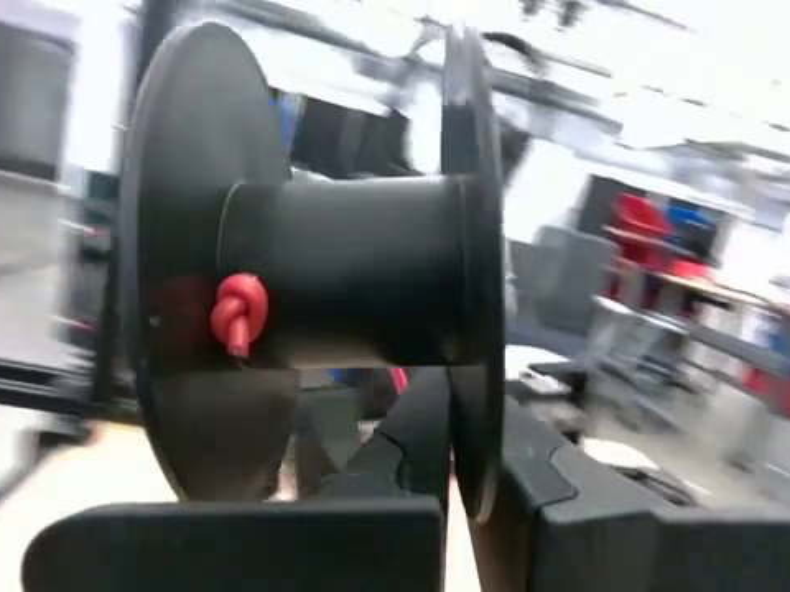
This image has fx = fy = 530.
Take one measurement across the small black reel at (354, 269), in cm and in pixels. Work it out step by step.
True size ≈ 4.9 cm
Endpoints: (120, 263), (501, 273)
Size in the image = √((501 - 120)² + (273 - 263)²) = 381 px
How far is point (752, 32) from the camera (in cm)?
378.3
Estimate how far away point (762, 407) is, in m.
3.107
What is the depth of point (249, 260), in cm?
9.2
